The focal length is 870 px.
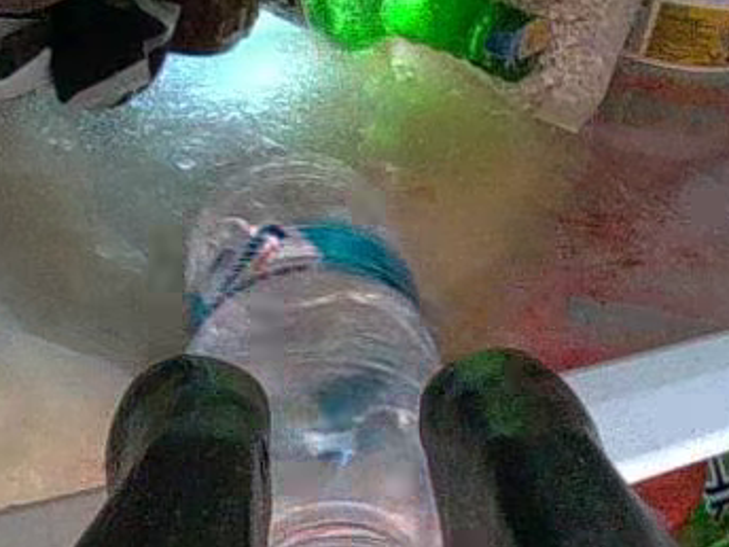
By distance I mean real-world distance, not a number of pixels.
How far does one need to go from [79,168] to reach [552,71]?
203 millimetres

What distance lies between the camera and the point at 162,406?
0.296 ft

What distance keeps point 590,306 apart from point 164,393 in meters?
0.233

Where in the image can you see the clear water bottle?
[316,425]

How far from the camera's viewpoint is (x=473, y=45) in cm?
37.7

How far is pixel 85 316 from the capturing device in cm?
27.9

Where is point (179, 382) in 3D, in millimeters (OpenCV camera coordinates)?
(-21, 12, 96)

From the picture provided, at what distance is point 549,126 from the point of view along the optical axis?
0.406m

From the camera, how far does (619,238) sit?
0.343 meters

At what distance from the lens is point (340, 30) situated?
1.327 ft

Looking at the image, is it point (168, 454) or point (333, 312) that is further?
point (333, 312)

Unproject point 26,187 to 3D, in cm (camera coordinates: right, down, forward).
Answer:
(-12.5, -3.2, 31.4)

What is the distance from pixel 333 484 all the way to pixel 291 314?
4.7 centimetres

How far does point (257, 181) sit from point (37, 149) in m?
0.151

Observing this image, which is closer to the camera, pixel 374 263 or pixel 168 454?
pixel 168 454

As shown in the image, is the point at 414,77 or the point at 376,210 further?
the point at 414,77

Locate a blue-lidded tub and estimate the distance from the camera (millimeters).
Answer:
(706, 3), 440 millimeters

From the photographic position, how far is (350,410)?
0.446 feet

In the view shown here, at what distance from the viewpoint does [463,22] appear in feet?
1.253
